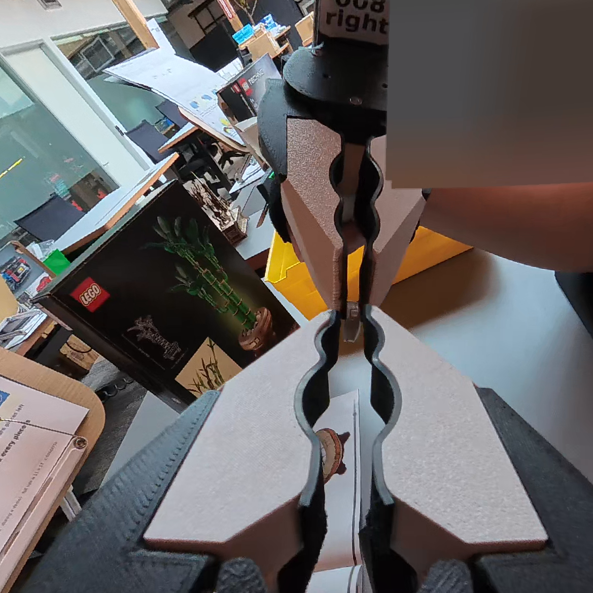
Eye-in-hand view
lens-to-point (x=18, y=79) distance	595.6 cm
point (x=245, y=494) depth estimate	7.0 cm
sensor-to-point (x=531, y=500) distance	6.1 cm
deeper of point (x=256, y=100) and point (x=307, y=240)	Point (x=256, y=100)
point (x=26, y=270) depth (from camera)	214.3 cm
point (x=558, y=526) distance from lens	5.6 cm
